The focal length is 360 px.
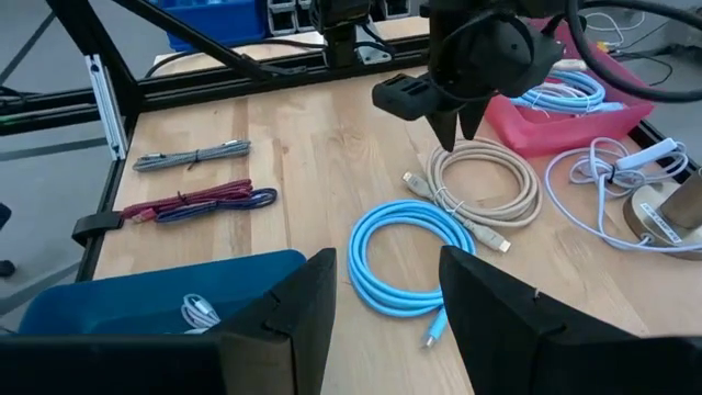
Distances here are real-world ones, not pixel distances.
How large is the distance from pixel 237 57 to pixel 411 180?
350 millimetres

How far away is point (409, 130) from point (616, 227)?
0.289m

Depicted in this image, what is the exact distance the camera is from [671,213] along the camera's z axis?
1.271ft

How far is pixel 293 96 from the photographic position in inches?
23.88

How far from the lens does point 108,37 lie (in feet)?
1.687

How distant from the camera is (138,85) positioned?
583 millimetres

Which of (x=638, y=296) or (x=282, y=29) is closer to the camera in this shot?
(x=638, y=296)

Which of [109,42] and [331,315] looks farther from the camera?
[109,42]

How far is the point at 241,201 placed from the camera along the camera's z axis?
45.3cm

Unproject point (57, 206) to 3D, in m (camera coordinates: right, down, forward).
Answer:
(-1.350, 0.027, 1.611)

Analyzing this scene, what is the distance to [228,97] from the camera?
24.14 inches

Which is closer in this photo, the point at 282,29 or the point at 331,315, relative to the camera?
the point at 331,315

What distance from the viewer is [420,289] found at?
0.377 m

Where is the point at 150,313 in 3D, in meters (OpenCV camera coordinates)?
(-0.212, 0.118, 0.371)

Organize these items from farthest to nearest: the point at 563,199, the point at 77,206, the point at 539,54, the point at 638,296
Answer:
the point at 77,206 → the point at 563,199 → the point at 638,296 → the point at 539,54

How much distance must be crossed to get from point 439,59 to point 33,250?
184.7 cm

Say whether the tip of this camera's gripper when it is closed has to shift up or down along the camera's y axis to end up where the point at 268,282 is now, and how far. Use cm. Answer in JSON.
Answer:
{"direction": "down", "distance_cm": 6.5}

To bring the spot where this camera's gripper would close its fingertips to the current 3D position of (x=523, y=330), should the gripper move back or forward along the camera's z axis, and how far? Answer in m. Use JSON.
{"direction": "back", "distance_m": 0.047}

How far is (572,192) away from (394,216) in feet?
0.744

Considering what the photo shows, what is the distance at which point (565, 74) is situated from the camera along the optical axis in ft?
1.777

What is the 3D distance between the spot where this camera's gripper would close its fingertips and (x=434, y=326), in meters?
0.259

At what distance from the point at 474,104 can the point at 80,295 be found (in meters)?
0.436

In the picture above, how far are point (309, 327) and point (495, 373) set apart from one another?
0.129 ft

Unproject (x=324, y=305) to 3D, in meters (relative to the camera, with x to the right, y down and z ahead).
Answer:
(-0.007, 0.024, 0.082)

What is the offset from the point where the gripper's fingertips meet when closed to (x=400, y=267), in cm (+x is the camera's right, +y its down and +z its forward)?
(4.3, 5.5, 28.5)

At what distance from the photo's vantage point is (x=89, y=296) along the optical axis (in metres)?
0.346

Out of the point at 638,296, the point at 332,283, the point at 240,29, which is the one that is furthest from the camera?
the point at 240,29
